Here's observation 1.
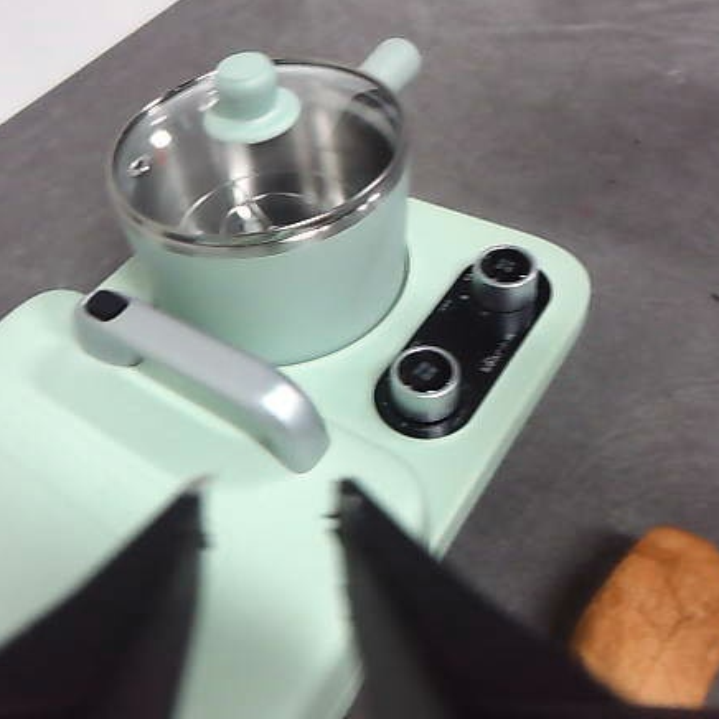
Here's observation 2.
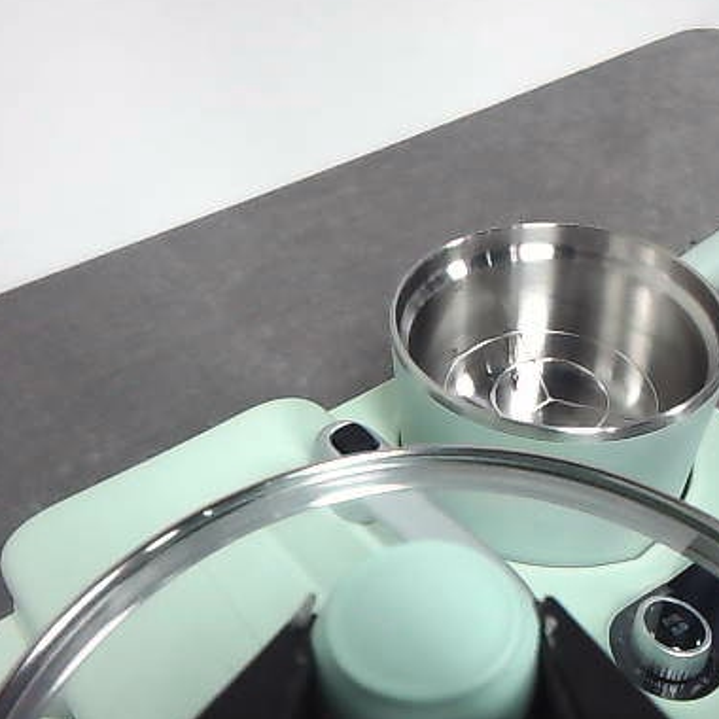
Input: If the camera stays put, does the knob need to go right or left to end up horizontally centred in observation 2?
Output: Left
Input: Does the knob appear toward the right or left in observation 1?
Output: Left
